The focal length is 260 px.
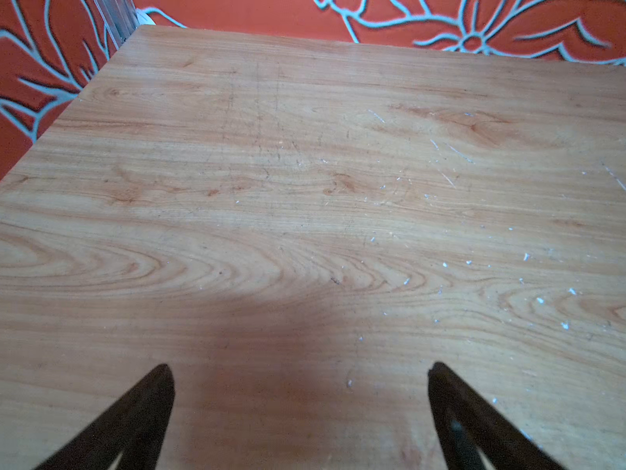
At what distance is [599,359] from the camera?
0.570 feet

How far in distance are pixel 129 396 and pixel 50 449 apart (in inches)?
4.50

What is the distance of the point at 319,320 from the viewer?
17.1 cm

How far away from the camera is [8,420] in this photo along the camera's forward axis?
132 millimetres

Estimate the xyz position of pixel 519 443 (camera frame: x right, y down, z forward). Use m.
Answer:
(0.048, 0.045, 0.066)

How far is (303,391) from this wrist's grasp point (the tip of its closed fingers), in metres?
0.065

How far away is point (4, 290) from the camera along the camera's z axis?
16.3 centimetres

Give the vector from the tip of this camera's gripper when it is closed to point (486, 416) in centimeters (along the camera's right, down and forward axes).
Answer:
(5.1, -0.3, -2.2)

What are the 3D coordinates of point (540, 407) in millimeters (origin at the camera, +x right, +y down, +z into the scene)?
(127, 90, 158)

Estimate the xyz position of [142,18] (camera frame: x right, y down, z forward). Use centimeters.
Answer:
(-25.4, -29.9, 36.6)

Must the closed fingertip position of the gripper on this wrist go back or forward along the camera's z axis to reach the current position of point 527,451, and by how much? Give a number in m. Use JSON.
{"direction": "back", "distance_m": 0.032}

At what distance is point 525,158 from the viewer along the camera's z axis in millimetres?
264

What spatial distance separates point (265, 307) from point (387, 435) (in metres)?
0.094

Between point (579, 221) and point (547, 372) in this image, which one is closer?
point (547, 372)

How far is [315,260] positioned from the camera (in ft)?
0.630

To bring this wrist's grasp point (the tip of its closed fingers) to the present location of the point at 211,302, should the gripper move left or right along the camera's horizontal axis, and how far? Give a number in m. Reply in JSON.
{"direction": "left", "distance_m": 0.061}

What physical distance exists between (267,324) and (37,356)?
5.29 inches

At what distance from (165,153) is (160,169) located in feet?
0.060

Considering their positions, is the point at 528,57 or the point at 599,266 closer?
the point at 599,266

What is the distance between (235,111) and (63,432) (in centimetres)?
26.2

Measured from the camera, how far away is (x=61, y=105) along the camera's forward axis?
0.992 ft

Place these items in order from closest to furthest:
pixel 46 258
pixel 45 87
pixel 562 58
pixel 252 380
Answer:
pixel 252 380 < pixel 46 258 < pixel 45 87 < pixel 562 58

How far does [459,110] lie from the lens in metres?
0.298

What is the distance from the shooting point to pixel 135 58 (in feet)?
1.020

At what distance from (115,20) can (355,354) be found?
0.499 meters

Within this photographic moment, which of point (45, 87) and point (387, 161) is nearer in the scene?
point (387, 161)

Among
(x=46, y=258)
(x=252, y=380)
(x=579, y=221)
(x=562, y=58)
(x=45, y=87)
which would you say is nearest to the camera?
(x=252, y=380)
